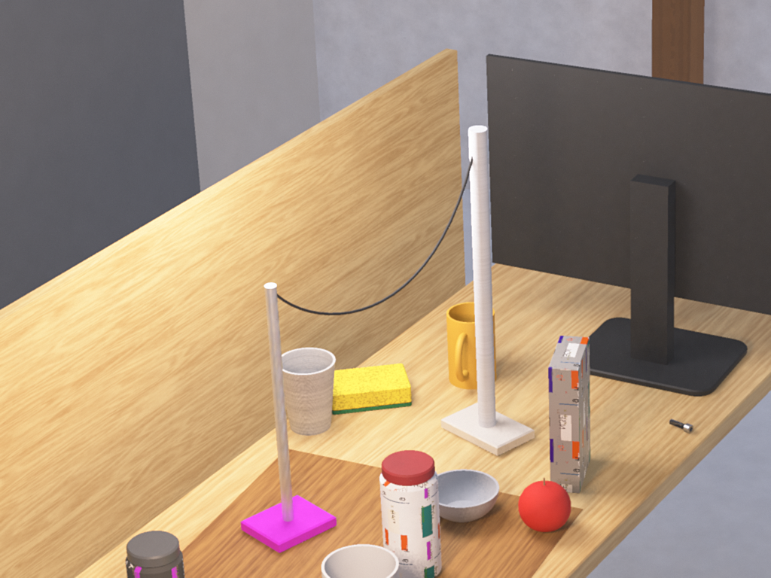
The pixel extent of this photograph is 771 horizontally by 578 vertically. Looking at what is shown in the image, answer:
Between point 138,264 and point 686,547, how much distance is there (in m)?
1.425

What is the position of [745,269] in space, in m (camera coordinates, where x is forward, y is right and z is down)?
(3.053, 0.486, -0.027)

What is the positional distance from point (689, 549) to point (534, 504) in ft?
4.320

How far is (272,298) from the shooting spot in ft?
8.773

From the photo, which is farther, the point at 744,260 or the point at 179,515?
the point at 744,260

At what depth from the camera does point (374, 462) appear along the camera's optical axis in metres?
2.960

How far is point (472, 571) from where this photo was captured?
2.711m

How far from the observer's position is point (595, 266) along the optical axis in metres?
3.170

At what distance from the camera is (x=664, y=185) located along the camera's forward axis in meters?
3.035

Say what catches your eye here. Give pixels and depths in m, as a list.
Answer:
- jar (411, 512): 2.642 m
- bolt (683, 426): 2.991 m

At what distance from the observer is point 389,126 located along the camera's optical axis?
11.335 feet

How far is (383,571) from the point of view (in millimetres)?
2604

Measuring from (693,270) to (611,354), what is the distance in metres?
0.181

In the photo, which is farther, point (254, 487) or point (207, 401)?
point (207, 401)

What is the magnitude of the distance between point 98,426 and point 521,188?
68.5 centimetres

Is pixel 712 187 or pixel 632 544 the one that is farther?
pixel 632 544

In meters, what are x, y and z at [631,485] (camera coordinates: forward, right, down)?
(2.876, 0.313, 0.251)

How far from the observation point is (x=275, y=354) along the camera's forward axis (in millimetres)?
2706
